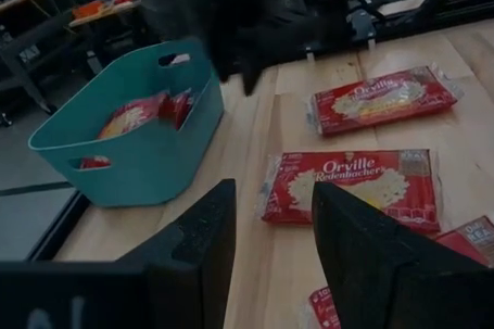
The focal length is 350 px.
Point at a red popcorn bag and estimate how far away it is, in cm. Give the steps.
Location: (410, 93)
Edges: (309, 114), (455, 84)
Size in pixels = √((455 − 309)² + (114 − 84)²) = 149 px
True size ≈ 19.1 cm
Depth = focal length × true size / size in pixels = 350 × 19.1 / 149 = 44.9 cm
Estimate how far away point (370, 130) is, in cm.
42.8
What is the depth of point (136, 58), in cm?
61.0
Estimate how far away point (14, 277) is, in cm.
3.5
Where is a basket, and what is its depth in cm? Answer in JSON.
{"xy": [154, 154], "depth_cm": 39.2}
